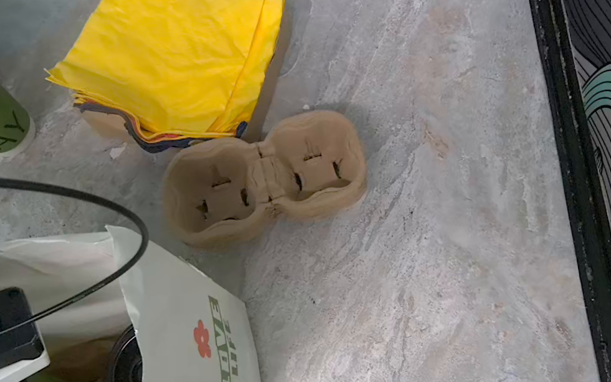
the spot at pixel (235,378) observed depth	0.338 m
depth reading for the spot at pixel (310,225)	0.503 m
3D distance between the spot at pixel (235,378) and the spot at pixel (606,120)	0.528 m
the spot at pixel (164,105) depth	0.539 m
